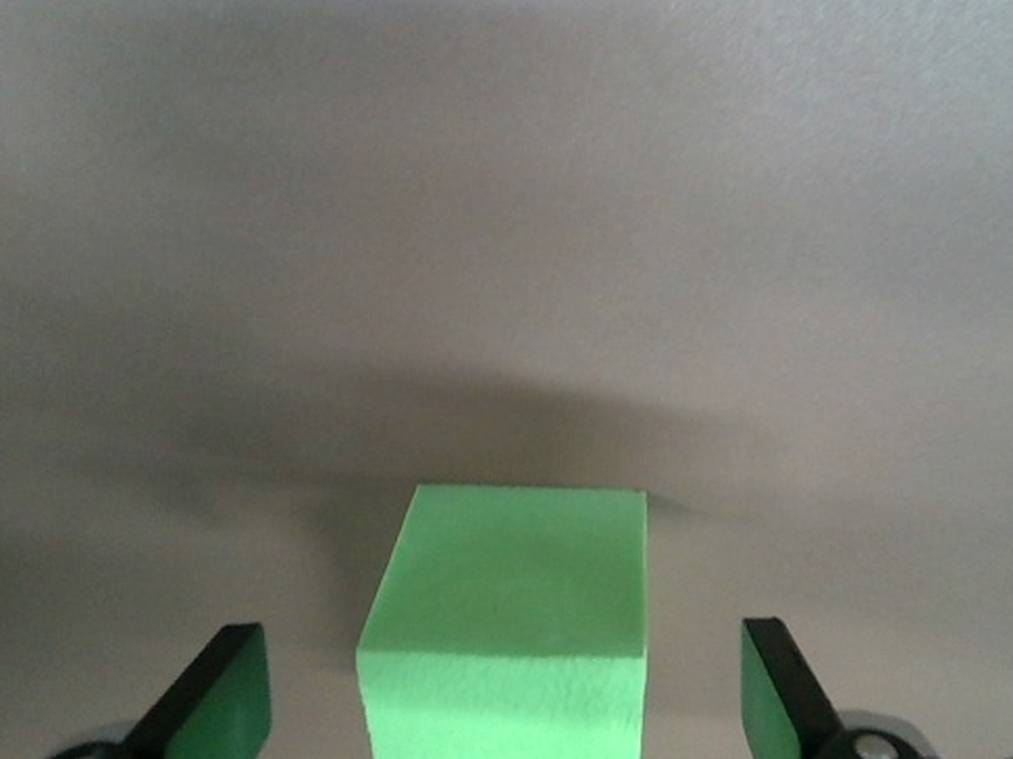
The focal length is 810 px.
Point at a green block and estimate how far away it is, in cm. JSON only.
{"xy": [502, 651], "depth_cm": 15.1}
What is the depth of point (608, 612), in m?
0.161
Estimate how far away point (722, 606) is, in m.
0.219
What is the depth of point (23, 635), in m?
0.232
